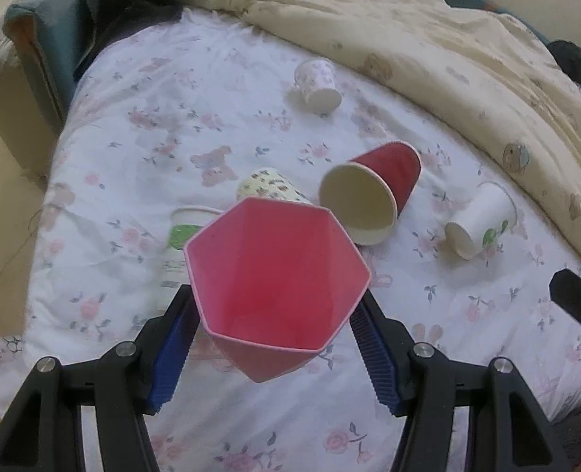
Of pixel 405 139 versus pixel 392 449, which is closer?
pixel 392 449

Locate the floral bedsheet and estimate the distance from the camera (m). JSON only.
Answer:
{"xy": [187, 136], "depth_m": 0.348}

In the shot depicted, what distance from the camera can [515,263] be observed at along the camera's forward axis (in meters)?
0.30

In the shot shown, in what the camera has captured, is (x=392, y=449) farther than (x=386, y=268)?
No

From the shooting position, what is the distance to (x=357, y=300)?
95 mm

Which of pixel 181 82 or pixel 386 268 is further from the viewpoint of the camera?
pixel 181 82

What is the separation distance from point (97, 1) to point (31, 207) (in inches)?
31.51

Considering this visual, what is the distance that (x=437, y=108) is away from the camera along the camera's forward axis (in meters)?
0.42

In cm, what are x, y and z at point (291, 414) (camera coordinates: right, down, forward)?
(0.3, 14.7, 20.8)

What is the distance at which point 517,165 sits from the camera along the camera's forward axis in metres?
0.35

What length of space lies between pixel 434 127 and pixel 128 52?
23.15 inches

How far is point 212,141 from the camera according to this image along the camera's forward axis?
35.1 centimetres

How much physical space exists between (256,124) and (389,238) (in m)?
0.23

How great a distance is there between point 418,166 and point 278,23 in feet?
1.50

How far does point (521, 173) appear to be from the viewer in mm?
355

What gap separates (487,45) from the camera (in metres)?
0.55

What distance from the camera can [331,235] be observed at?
0.383 ft

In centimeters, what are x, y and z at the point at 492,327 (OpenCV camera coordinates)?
(23.0, 10.7, 26.2)
